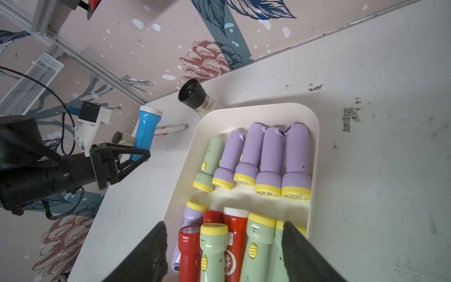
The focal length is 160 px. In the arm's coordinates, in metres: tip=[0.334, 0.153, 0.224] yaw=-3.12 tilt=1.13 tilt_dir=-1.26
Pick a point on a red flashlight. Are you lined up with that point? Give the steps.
Red flashlight: pixel (190, 232)
Where the gripper would land if lowered straight down: (295, 243)
Offset right in the image: about -0.169 m
Offset up in the image: about 0.017 m
Image right, in the arm's axes = (cos(yaw), sin(yaw)) = (cos(-3.12), sin(-3.12)) = (-1.000, -0.022)
Image up, in the arm's axes = (-sin(yaw), cos(yaw)) = (0.022, -1.000)
Move = offset right * image right + offset up * image up = -0.169 * (-1.000, -0.022) + 0.017 * (0.022, -1.000) = (0.169, -0.013) m
New position = tip + move = (0.334, 0.153) + (0.169, -0.013) = (0.503, 0.140) m
Length of the move = sqrt(0.169^2 + (-0.013)^2) = 0.169 m
Lined up (within 0.02 m)? 0.169 >= 0.02, so no
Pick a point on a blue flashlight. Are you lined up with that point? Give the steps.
Blue flashlight: pixel (151, 115)
Where the gripper would land if lowered straight down: (295, 243)
Offset right in the image: about -0.222 m
Offset up in the image: about 0.224 m
Image right, in the arm's axes = (cos(yaw), sin(yaw)) = (cos(-3.12), sin(-3.12)) = (-1.000, -0.022)
Image up, in the arm's axes = (-sin(yaw), cos(yaw)) = (0.022, -1.000)
Move = offset right * image right + offset up * image up = -0.222 * (-1.000, -0.022) + 0.224 * (0.022, -1.000) = (0.227, -0.219) m
New position = tip + move = (0.334, 0.153) + (0.227, -0.219) = (0.561, -0.066) m
Length of the move = sqrt(0.227^2 + (-0.219)^2) = 0.315 m
Lined up (within 0.02 m)? 0.315 >= 0.02, so no
